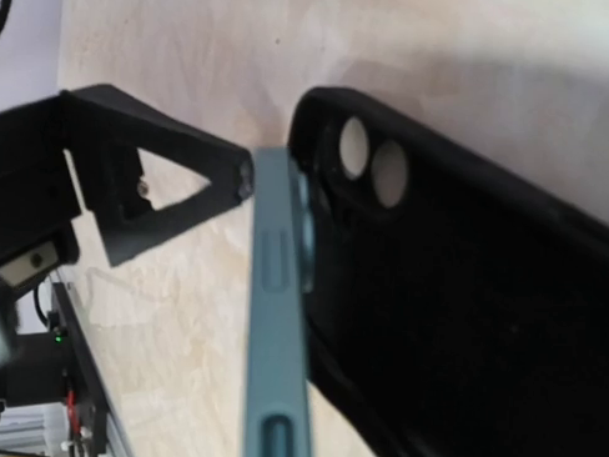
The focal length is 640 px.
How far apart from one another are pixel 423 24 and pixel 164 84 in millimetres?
191

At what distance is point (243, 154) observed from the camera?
19.1cm

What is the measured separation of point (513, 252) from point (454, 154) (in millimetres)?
25

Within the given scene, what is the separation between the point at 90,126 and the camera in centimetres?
21.6

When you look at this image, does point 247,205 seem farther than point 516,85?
Yes

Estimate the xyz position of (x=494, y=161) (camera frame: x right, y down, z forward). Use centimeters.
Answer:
(3.9, -1.3, 12.7)

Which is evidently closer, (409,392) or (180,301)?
(409,392)

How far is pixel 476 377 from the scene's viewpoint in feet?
0.422

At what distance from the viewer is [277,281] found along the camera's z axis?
0.295ft

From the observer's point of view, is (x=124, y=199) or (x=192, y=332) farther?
(x=192, y=332)

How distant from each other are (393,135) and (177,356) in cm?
19.8

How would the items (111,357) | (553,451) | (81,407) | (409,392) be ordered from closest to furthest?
(553,451) < (409,392) < (111,357) < (81,407)

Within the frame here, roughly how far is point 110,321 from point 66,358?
112mm

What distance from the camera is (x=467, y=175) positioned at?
12.6 centimetres

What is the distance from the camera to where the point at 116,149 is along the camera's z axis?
0.727 feet

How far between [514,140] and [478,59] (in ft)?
0.065

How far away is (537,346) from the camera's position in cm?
11.4

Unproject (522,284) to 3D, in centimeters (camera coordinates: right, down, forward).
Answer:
(4.1, 1.0, 11.7)

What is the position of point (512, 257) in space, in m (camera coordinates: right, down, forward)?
(0.040, 0.006, 0.118)

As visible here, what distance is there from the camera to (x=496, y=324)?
0.124 meters

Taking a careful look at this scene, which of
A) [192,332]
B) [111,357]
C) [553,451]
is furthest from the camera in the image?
[111,357]

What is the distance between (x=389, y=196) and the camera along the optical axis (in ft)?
0.511

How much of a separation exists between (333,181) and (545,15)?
0.076 metres
